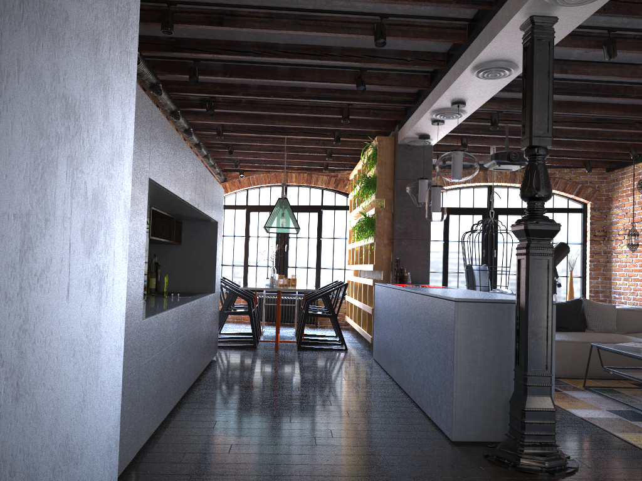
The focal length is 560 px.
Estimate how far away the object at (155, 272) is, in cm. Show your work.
Edge pixels: (154, 254), (154, 294)
Physical size ≈ 39.9 cm
Size in pixels = 294 − 254 = 40 px
Distance from the camera = focal length × physical size ÷ size in pixels = 560 × 39.9 ÷ 40 = 558.6 cm
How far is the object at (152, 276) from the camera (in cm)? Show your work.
Edge pixels: (153, 258), (151, 294)
Physical size ≈ 34.7 cm
Size in pixels = √((153 − 151)² + (294 − 258)²) = 36 px
Distance from the camera = focal length × physical size ÷ size in pixels = 560 × 34.7 ÷ 36 = 539.8 cm
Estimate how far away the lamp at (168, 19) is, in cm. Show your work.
Edge pixels: (168, 4), (168, 35)
Physical size ≈ 20.8 cm
Size in pixels = 35 − 4 = 31 px
Distance from the camera = focal length × physical size ÷ size in pixels = 560 × 20.8 ÷ 31 = 375.7 cm
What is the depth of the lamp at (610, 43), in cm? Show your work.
Edge pixels: (608, 29), (611, 59)
Physical size ≈ 21.0 cm
Size in pixels = √((611 − 608)² + (59 − 29)²) = 30 px
Distance from the camera = focal length × physical size ÷ size in pixels = 560 × 21.0 ÷ 30 = 392.0 cm
